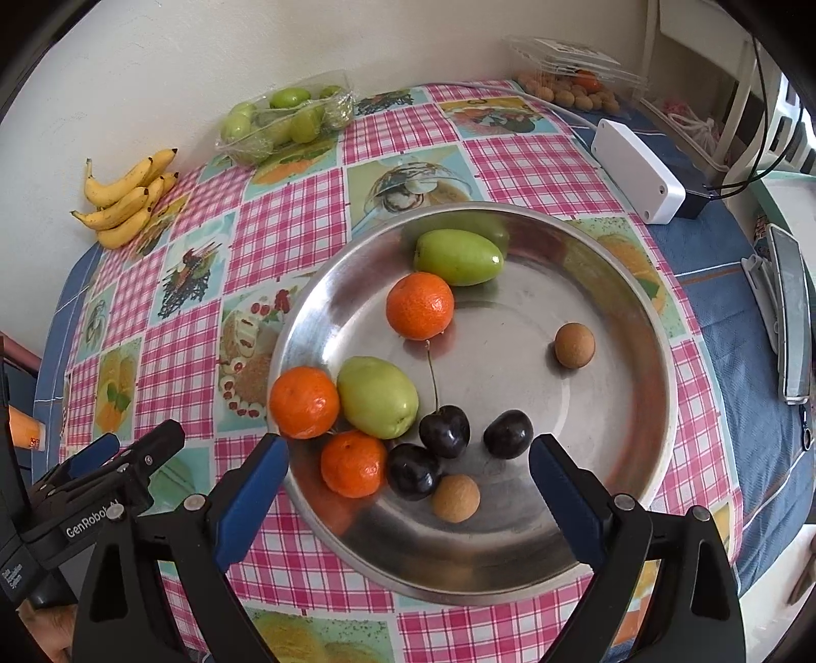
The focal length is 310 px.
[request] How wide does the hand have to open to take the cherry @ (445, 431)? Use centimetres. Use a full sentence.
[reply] A grasp on the cherry @ (445, 431) requires a jaw opening of about 2.6cm.
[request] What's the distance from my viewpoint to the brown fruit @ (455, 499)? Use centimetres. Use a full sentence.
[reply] In this image, the depth of the brown fruit @ (455, 499) is roughly 14.3cm.
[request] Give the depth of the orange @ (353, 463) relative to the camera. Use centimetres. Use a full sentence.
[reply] The estimated depth of the orange @ (353, 463) from the camera is 14.9cm.
